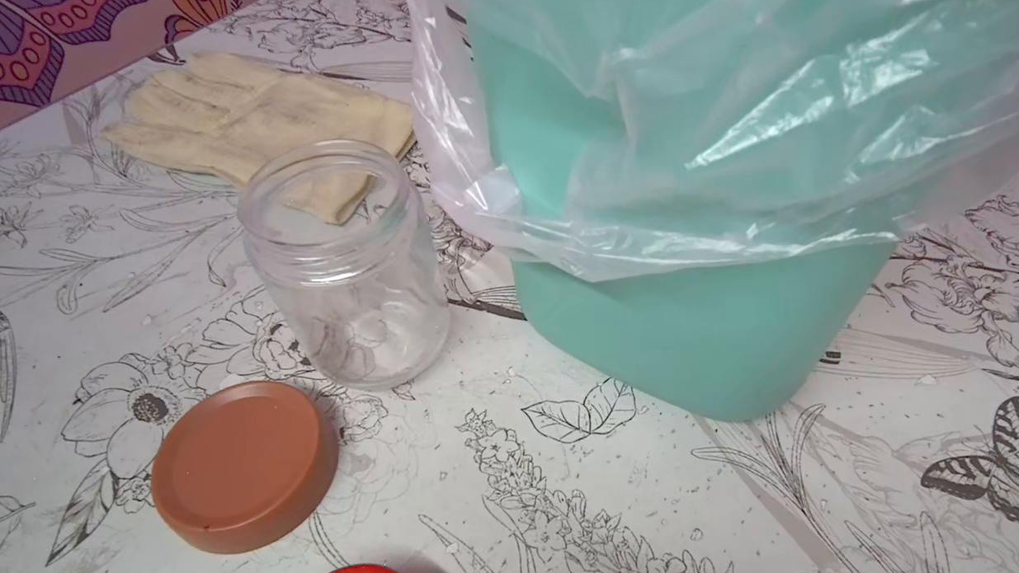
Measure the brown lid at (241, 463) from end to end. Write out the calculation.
True size ≈ 8.5 cm
Edge pixels: (188, 410), (301, 523)
Size in the image = √((301 − 188)² + (523 − 410)²) = 160 px
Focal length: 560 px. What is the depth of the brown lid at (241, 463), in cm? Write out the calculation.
Depth = focal length × true size ÷ size in the image = 560 × 8.5 ÷ 160 = 29.8 cm
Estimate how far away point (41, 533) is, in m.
0.276
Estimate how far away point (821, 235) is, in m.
0.174
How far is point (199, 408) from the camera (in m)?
0.293
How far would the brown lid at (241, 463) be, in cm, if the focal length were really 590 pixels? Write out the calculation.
Depth = focal length × true size ÷ size in the image = 590 × 8.5 ÷ 160 = 31.3 cm
